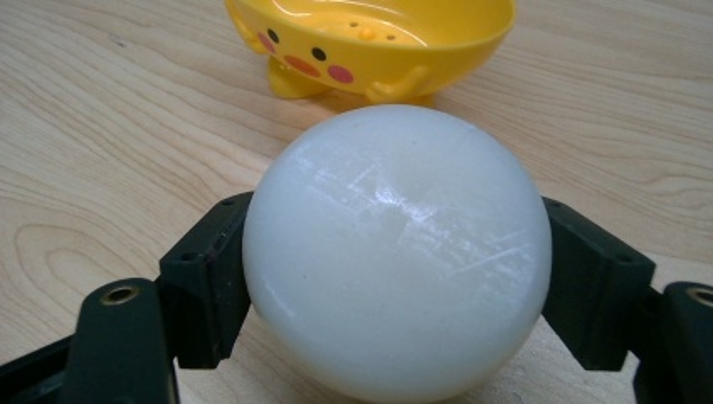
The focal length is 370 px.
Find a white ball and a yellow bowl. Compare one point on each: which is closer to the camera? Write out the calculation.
White ball: at (397, 248), depth ≈ 6.7 cm
Yellow bowl: at (384, 49), depth ≈ 12.1 cm
Depths: 6.7 < 12.1
Closer to the camera: white ball
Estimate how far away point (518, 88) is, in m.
0.181
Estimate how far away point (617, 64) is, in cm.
18.7
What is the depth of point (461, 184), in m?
0.072
